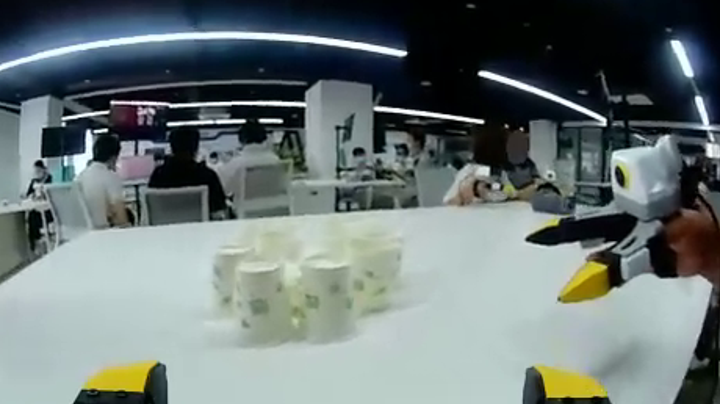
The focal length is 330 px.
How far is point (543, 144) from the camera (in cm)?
458.9
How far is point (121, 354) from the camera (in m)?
0.273
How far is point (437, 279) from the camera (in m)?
0.527
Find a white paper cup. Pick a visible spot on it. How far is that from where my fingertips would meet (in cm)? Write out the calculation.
Where the fingertips would meet: at (346, 348), depth ≈ 12.4 cm
White paper cup: at (327, 313), depth ≈ 34.0 cm
Forward = object depth - fingertip depth = 34.0 - 12.4 = 21.6 cm
Right of the fingertips ≈ -2.4 cm
Down from the fingertips ≈ 4.8 cm
Total distance = √(forward² + right² + down²) = √(21.6² + (-2.4)² + 4.8²) = 22.3 cm
